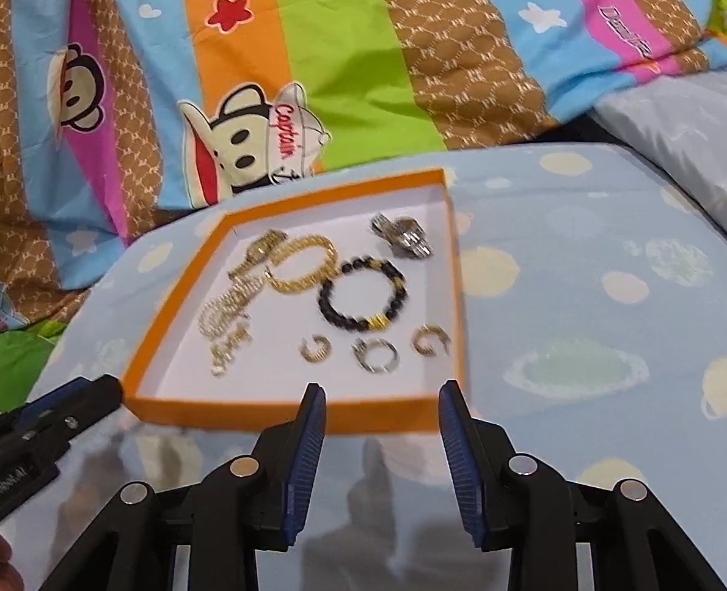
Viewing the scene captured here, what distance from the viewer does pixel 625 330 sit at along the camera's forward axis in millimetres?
166

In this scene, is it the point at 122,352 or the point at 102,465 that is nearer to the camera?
the point at 102,465

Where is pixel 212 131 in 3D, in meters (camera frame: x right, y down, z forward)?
(-0.204, -0.220, 0.448)

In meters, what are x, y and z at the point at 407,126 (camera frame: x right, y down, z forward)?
(0.053, -0.213, 0.441)

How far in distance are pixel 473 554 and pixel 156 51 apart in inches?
25.43

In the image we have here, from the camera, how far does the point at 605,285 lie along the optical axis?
19.2 cm

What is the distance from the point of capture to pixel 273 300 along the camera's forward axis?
272mm

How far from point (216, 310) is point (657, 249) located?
0.326 m

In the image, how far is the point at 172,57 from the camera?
419mm

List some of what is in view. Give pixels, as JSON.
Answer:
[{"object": "black bead bracelet", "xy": [362, 294]}, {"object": "orange-rimmed white tray", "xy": [283, 416]}]

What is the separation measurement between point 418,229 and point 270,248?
137 millimetres

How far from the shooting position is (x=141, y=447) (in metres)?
0.203

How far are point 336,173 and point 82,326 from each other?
1.139 feet

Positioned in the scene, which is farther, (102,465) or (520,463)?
(102,465)

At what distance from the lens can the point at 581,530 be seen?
2.36 inches

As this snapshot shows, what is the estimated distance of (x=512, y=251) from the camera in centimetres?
23.8

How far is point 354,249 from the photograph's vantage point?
288mm
